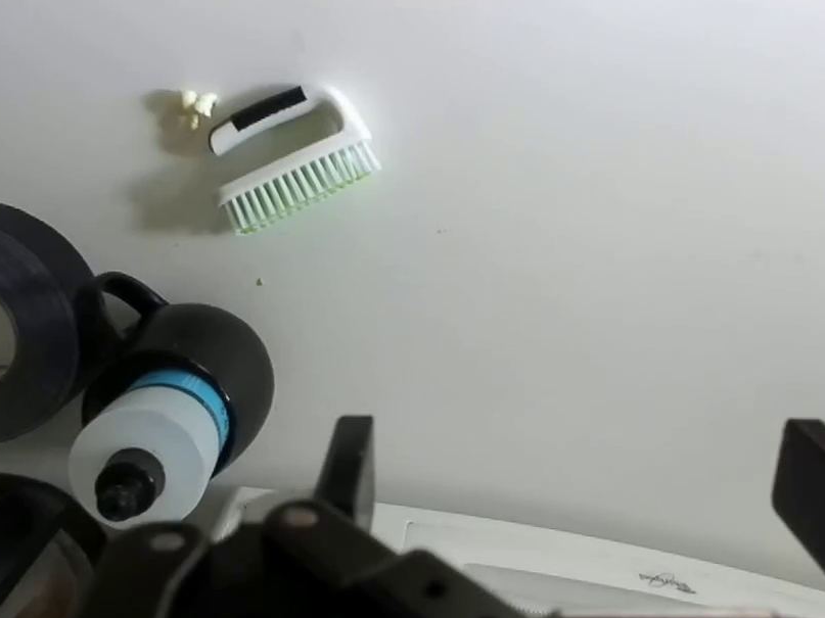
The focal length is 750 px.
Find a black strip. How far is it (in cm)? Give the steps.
Pixel: (260, 110)
Endpoints: (232, 124), (303, 91)
Apparent size = sqrt((303 - 232)^2 + (124 - 91)^2) = 78 px
Actual size: about 4.8 cm
Distance = focal length * actual size / apparent size = 750 * 4.8 / 78 = 46.2 cm
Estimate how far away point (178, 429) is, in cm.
35.9
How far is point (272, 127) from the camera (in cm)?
47.5
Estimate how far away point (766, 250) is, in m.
0.508
